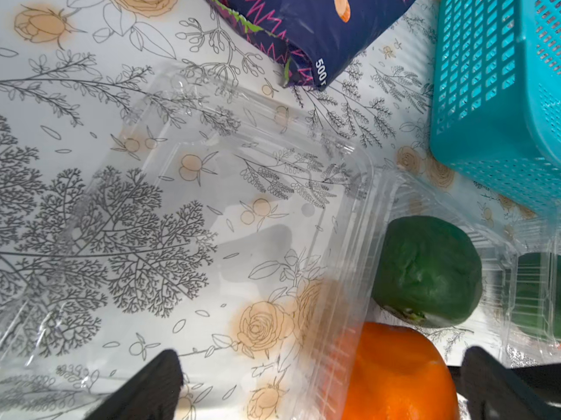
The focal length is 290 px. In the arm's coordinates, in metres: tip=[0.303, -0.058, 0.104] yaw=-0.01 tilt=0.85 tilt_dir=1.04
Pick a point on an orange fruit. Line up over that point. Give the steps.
Orange fruit: pixel (401, 418)
Going straight down, the gripper lands at: (244, 321)
Gap right in the picture ≈ 0.060 m
Gap up in the picture ≈ -0.037 m
Picture right, in the arm's axes = (cos(yaw), sin(yaw)) = (cos(-0.01), sin(-0.01)) = (1.000, -0.010)
Picture up, in the arm's axes = (-sin(yaw), cos(yaw)) = (0.010, 1.000)
Move = gap right * picture right + gap up * picture up = 0.060 * (1.000, -0.010) + (-0.037) * (0.010, 1.000) = (0.060, -0.038) m
Target = tip + move = (0.303, -0.058) + (0.060, -0.038) = (0.363, -0.096) m
Distance to move = sqrt(0.060^2 + (-0.038)^2) = 0.071 m
Lined up already (within 0.02 m)? 0.071 >= 0.02, so no
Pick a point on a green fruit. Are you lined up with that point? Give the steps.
Green fruit: pixel (429, 271)
Going straight down, the gripper lands at: (244, 321)
Gap right in the picture ≈ 0.089 m
Gap up in the picture ≈ 0.026 m
Picture right, in the arm's axes = (cos(yaw), sin(yaw)) = (cos(-0.01), sin(-0.01)) = (1.000, -0.010)
Picture up, in the arm's axes = (-sin(yaw), cos(yaw)) = (0.010, 1.000)
Move = gap right * picture right + gap up * picture up = 0.089 * (1.000, -0.010) + 0.026 * (0.010, 1.000) = (0.089, 0.025) m
Target = tip + move = (0.303, -0.058) + (0.089, 0.025) = (0.392, -0.033) m
Distance to move = sqrt(0.089^2 + 0.025^2) = 0.092 m
Lined up (within 0.02 m)? 0.092 >= 0.02, so no
